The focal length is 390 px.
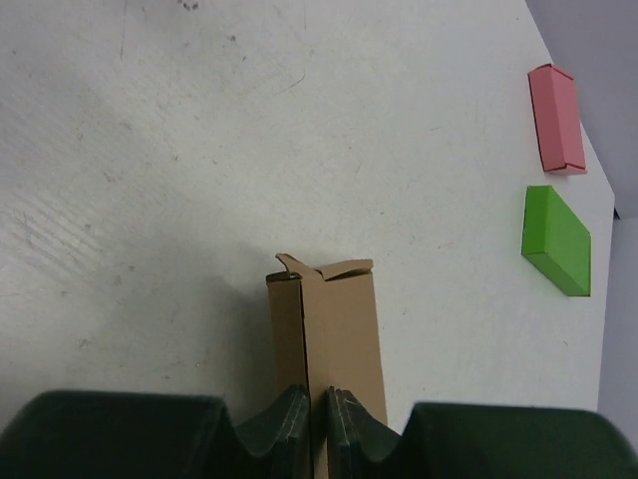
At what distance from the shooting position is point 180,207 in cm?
18.0

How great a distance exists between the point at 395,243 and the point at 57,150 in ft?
0.67

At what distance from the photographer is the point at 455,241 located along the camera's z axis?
0.33 meters

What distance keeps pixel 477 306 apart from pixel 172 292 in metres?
0.26

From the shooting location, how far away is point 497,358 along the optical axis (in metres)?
0.35

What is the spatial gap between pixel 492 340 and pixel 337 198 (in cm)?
20.9

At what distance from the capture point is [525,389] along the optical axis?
0.37 metres

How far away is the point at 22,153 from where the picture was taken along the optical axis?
144 mm

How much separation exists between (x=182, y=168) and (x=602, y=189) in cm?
69.4

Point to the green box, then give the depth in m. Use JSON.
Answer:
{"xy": [555, 239], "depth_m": 0.405}

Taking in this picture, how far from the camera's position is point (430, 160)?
0.32m

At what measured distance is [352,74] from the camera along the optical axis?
26.8cm

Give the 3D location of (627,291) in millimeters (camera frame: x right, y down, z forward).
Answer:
(496, 86, 619)

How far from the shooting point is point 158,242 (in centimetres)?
17.2

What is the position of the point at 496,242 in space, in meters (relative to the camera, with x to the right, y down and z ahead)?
(0.172, 0.005, 0.373)

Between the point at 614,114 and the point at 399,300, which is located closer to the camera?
the point at 399,300

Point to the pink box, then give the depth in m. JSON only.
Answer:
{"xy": [556, 118], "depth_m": 0.460}

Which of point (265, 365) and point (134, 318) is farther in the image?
point (265, 365)
